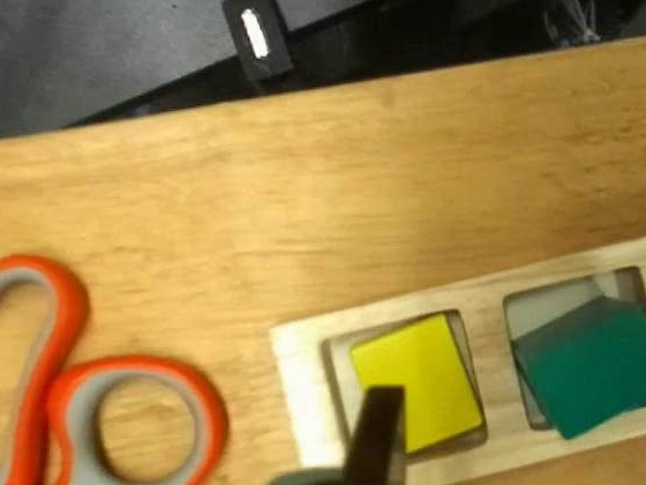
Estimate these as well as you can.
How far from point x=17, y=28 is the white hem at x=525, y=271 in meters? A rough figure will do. not in this picture
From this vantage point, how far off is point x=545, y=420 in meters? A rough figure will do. around 0.23 m
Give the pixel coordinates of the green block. x=596, y=365
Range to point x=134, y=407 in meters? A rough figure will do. around 0.25 m
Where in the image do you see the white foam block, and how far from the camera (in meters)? not found
